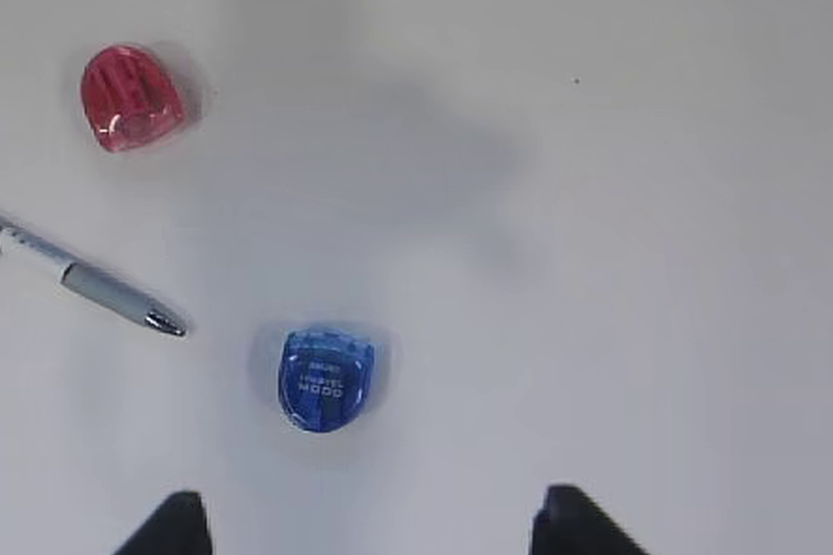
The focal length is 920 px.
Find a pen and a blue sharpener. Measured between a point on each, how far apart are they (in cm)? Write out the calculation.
Pen: pixel (34, 253), depth ≈ 39.5 cm
Blue sharpener: pixel (328, 379), depth ≈ 37.0 cm
Offset in the image plane ≈ 13.7 cm
Depth offset = 39.5 − 37.0 = 2.5 cm
Total distance = √(offset in the image plane² + depth offset²) = √(13.7² + 2.5²) = 13.9 cm
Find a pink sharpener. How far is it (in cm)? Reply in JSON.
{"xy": [128, 95], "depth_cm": 38.7}
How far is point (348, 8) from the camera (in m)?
0.40
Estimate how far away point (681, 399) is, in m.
0.38
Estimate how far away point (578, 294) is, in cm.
38.2
